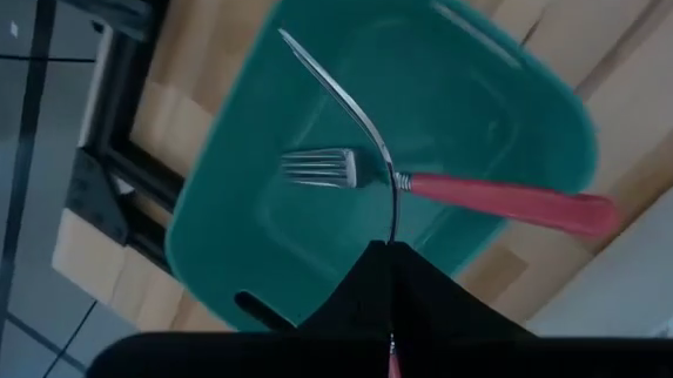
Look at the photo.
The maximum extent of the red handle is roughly 10 centimetres.
